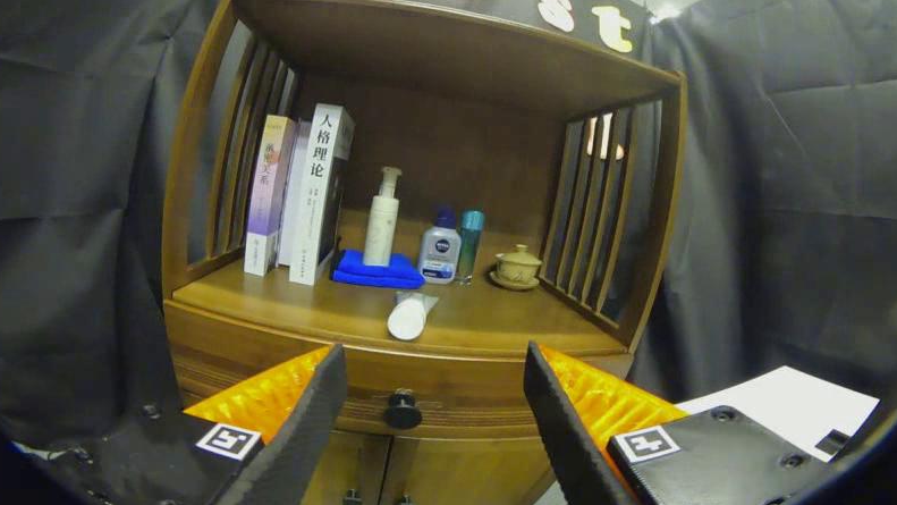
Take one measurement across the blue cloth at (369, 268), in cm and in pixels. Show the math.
Real span ≈ 12.3 cm
Opposite edges: (338, 265), (420, 274)
Span in the image = √((420 - 338)² + (274 - 265)²) = 82 px
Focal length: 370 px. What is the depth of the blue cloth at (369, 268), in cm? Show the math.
Depth = focal length × real span / span in the image = 370 × 12.3 / 82 = 55.5 cm
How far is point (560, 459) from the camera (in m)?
0.082
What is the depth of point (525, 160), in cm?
73.3
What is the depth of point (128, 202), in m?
0.706
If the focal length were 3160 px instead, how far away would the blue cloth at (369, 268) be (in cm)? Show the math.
Depth = focal length × real span / span in the image = 3160 × 12.3 / 82 = 474.0 cm
